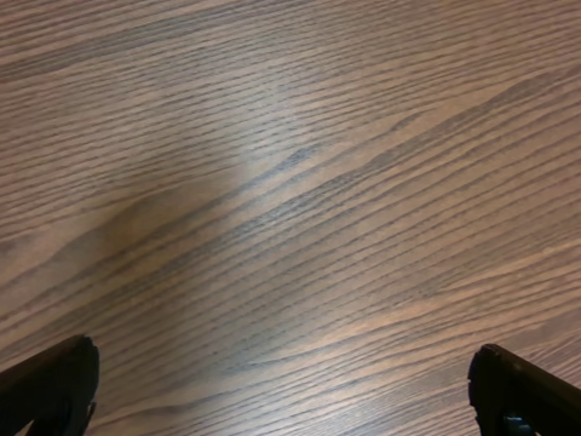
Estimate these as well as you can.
distance camera to the spot at pixel x=65, y=84 = 8.6 inches.
distance between the spot at pixel x=534, y=40 and the spot at pixel x=65, y=84 = 11.7 inches.
the spot at pixel x=519, y=41 to the spot at pixel x=226, y=53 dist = 7.7 inches.
